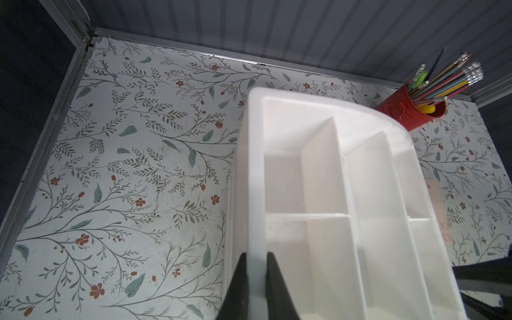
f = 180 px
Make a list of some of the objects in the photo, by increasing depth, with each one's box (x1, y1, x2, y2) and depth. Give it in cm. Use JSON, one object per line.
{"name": "red pencil cup", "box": [375, 84, 446, 131], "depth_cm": 38.6}
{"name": "pink paper card", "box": [425, 178, 453, 245], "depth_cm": 44.2}

